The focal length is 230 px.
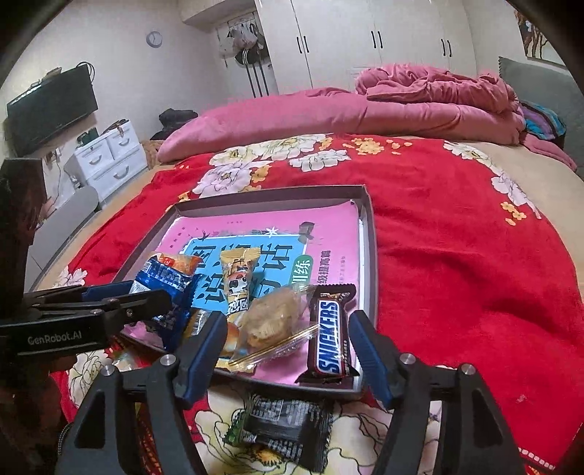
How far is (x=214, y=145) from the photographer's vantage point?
0.614 metres

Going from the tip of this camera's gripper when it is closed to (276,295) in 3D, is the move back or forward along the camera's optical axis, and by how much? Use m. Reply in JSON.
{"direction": "forward", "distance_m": 0.033}

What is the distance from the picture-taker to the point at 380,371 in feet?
0.225

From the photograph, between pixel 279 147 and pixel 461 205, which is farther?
pixel 279 147

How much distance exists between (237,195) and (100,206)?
1400mm

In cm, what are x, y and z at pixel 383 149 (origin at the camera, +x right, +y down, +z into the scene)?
(18.7, -21.2, 38.2)

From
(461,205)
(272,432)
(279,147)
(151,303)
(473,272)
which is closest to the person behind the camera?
(272,432)

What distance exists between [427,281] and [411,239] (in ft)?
0.167

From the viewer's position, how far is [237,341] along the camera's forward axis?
6.05 inches

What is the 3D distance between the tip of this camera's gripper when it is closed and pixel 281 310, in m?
0.022

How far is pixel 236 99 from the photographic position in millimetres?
2730

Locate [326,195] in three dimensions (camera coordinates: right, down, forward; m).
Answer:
(0.047, -0.077, 0.274)

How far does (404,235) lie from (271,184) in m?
0.233

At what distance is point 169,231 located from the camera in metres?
0.325

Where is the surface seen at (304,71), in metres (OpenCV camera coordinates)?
(0.163, -2.036, 1.853)

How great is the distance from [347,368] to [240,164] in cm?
42.1

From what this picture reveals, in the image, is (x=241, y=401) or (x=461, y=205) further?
(x=461, y=205)

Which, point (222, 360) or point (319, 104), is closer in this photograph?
point (222, 360)

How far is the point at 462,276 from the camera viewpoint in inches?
6.41

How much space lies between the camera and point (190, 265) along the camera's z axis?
0.227 metres

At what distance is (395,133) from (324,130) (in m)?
0.203

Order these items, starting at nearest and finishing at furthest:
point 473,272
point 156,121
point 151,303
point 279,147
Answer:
point 151,303, point 473,272, point 279,147, point 156,121

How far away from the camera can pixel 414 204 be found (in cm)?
23.8

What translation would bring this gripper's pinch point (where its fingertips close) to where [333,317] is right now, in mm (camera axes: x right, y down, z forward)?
(30, 7, 23)

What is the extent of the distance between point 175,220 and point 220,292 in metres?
0.194

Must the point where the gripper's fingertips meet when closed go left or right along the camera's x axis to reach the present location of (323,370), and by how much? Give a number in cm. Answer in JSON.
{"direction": "right", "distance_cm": 2.1}

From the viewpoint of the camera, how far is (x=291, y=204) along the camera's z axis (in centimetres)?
29.3
